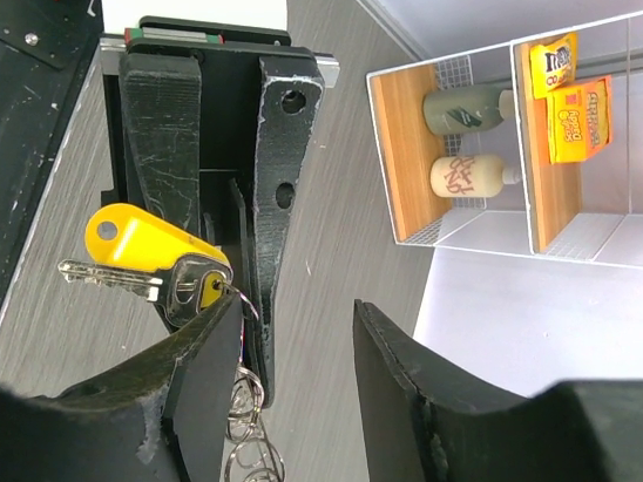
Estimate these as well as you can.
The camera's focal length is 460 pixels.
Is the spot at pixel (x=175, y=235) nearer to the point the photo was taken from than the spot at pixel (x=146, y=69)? No.
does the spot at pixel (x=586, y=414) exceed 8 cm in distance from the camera No.
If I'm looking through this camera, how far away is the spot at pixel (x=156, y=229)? 14.3 cm.
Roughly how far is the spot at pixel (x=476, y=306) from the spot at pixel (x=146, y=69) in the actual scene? 83.2 cm.
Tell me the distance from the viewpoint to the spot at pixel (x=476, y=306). 86.7 cm.
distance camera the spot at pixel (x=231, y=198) 17.1 cm.
